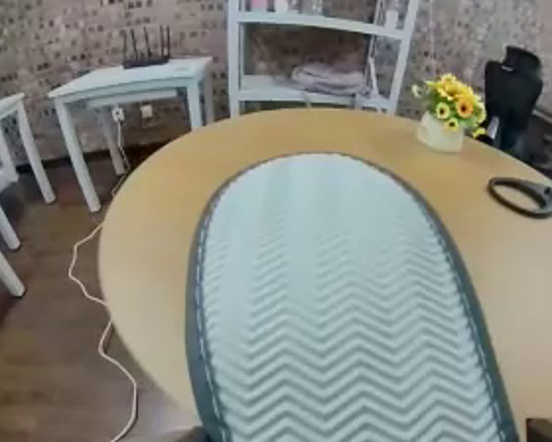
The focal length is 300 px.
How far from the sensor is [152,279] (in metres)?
0.35

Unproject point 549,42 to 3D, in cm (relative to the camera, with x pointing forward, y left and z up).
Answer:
(193.9, -238.3, 189.7)

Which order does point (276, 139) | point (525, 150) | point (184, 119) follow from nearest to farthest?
point (276, 139) → point (525, 150) → point (184, 119)

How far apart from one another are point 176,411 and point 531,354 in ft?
3.47

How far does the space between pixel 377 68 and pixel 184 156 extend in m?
2.20

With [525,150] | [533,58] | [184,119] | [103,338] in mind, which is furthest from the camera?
[184,119]

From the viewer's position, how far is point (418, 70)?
2.25m

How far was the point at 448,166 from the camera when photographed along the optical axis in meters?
0.62

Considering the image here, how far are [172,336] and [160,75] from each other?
5.400 ft

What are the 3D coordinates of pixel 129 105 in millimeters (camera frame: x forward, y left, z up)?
(2409, 1189, 927)

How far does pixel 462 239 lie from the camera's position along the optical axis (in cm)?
39.3

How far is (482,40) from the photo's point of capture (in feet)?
6.71

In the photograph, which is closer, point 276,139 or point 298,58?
point 276,139

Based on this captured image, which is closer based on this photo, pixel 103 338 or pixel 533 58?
pixel 103 338

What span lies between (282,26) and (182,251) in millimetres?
2286

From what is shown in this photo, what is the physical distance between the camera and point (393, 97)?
5.937 ft

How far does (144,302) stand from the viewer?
32.3 cm

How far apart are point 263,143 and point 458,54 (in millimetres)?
2449

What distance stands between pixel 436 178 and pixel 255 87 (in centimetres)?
162.6

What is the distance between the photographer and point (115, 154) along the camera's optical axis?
2294mm

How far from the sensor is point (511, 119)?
5.550ft

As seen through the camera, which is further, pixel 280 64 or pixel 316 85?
pixel 280 64

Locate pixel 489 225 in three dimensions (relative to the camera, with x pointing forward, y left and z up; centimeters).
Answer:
(42.4, -36.0, 0.4)
